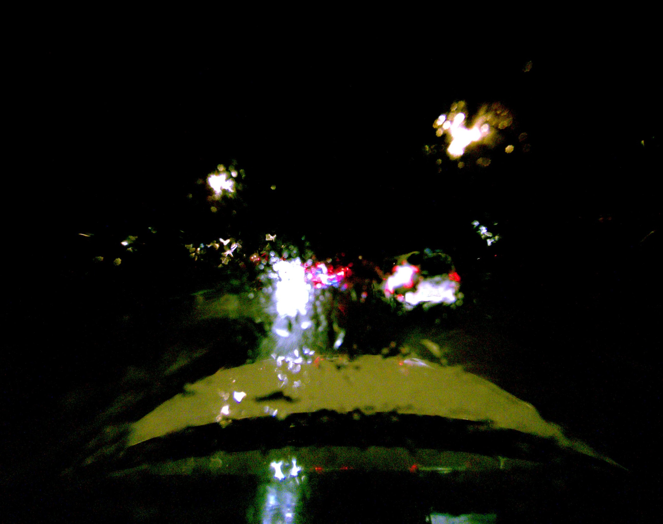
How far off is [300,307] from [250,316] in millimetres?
2296

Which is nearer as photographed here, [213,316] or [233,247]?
[213,316]

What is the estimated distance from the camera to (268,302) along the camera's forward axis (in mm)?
11749

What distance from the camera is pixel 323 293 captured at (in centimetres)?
1250

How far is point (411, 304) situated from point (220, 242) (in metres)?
27.9

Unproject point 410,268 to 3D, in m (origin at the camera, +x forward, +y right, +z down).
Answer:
(6.46, 1.95, 0.20)

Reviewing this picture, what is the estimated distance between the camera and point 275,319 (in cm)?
748

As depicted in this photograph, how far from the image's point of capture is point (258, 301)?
39.7 ft

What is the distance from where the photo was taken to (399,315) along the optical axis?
6.33m

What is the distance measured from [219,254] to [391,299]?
86.4 feet

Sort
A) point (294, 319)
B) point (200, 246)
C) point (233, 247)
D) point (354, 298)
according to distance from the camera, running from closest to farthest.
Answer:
point (294, 319)
point (354, 298)
point (200, 246)
point (233, 247)

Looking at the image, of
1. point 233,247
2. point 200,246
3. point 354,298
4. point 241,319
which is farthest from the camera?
point 233,247

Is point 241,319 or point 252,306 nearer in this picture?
point 241,319

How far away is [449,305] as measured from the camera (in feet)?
18.7

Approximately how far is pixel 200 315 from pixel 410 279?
726cm

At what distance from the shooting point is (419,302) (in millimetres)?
6312

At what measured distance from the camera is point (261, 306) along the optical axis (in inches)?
417

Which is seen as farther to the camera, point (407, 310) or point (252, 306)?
point (252, 306)

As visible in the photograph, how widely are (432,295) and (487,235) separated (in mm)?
66166

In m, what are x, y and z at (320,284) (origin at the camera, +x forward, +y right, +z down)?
(12.59, -0.80, 1.21)

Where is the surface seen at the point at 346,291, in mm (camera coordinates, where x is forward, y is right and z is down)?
(12645, 528, 1576)

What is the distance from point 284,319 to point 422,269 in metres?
4.17

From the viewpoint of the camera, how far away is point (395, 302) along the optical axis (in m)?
6.96
